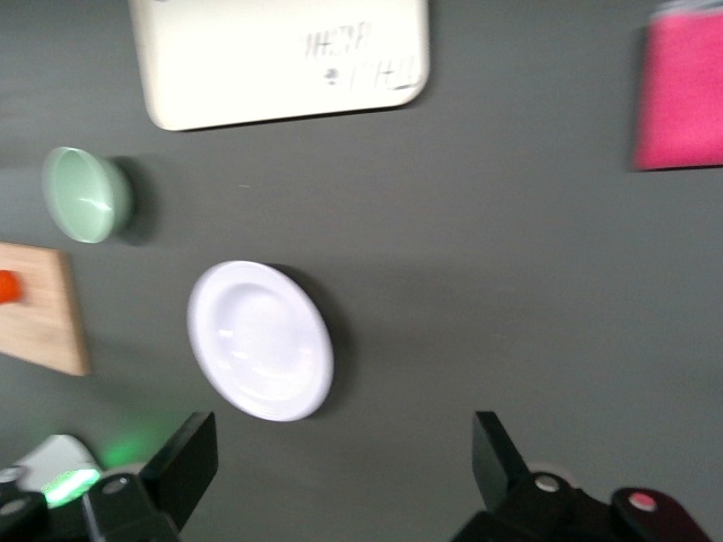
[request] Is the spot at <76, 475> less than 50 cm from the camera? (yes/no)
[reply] no
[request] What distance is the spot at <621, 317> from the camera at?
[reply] 40.3 cm
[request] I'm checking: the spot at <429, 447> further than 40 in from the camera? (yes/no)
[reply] no
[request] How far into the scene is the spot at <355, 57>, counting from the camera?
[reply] 44.9 cm
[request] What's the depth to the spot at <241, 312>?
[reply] 59.8 cm
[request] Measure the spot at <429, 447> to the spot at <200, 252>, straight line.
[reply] 40.4 cm
